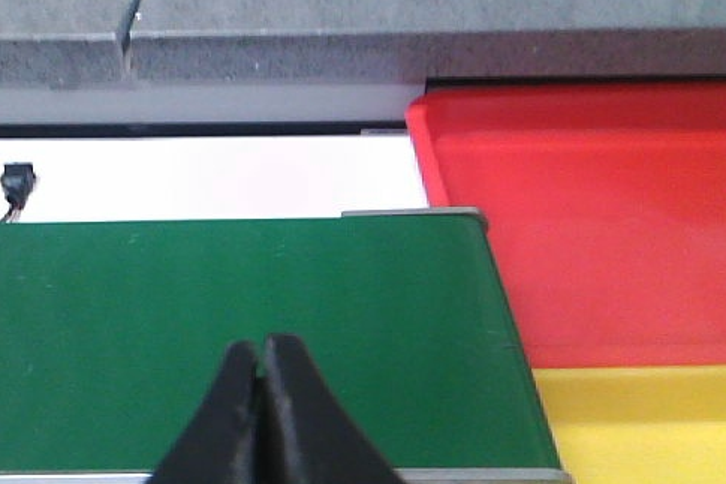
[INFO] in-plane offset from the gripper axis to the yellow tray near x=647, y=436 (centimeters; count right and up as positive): [19.2, -17.3]
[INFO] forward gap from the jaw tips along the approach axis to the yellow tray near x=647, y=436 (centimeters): 21.1
